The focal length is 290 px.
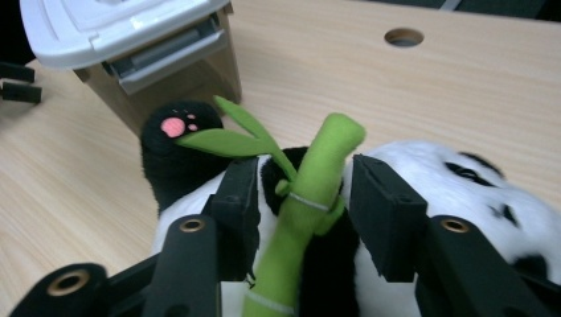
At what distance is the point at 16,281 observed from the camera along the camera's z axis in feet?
0.793

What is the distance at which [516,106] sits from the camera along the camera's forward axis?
0.928 feet

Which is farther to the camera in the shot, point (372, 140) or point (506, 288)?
point (372, 140)

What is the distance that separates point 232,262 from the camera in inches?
2.98

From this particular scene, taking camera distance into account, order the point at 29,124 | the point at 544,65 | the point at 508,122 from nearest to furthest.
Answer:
the point at 508,122
the point at 544,65
the point at 29,124

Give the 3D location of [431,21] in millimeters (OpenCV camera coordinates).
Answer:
(212, -191, 399)

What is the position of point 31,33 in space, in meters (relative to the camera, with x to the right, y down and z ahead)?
(-0.199, -0.100, 0.229)

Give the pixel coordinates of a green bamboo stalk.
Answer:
(324, 159)

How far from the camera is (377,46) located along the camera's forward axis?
380 mm

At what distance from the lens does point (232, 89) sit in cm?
31.8

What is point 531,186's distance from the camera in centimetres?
23.0

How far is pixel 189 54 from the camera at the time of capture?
0.740 ft

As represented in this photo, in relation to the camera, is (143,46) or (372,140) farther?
(372,140)

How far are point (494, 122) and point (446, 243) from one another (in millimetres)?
278

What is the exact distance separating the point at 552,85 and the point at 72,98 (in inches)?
23.04

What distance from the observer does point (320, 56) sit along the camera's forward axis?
0.384 meters

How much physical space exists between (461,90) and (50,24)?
1.308 ft
